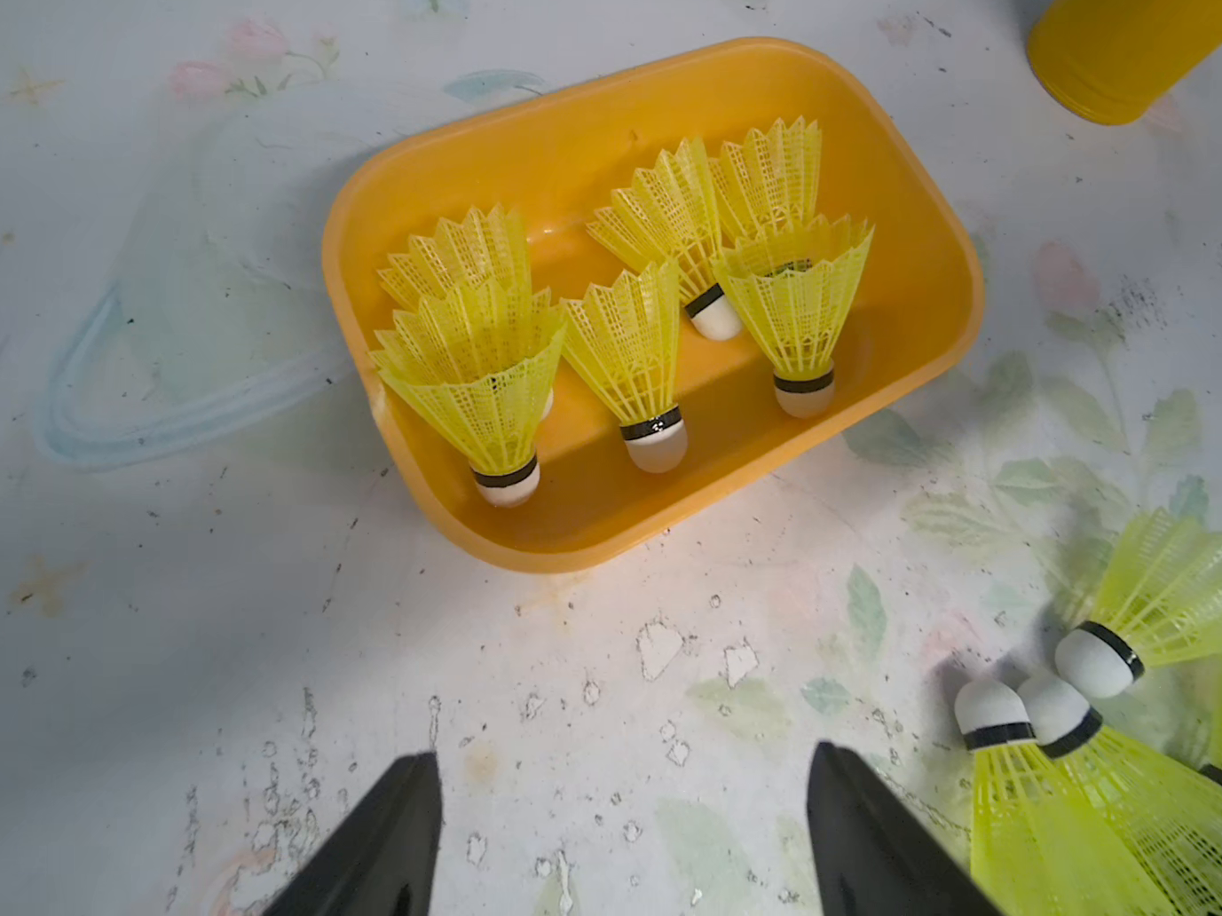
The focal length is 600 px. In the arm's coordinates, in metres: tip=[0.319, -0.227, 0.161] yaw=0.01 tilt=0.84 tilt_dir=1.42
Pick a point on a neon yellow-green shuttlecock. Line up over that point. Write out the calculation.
Neon yellow-green shuttlecock: pixel (474, 248)
Going straight down, the gripper lands at: (555, 698)
Gap right in the image ≈ -0.041 m
Gap up in the image ≈ 0.151 m
Image right, in the arm's axes = (cos(yaw), sin(yaw)) = (cos(0.01), sin(0.01)) = (1.000, 0.010)
Image up, in the arm's axes = (-sin(yaw), cos(yaw)) = (-0.010, 1.000)
Move = gap right * image right + gap up * image up = -0.041 * (1.000, 0.010) + 0.151 * (-0.010, 1.000) = (-0.043, 0.151) m
Target = tip + move = (0.319, -0.227) + (-0.043, 0.151) = (0.276, -0.076) m
Length of the move = sqrt((-0.043)^2 + 0.151^2) = 0.157 m
Already lined up (within 0.02 m)? 0.157 >= 0.02, so no
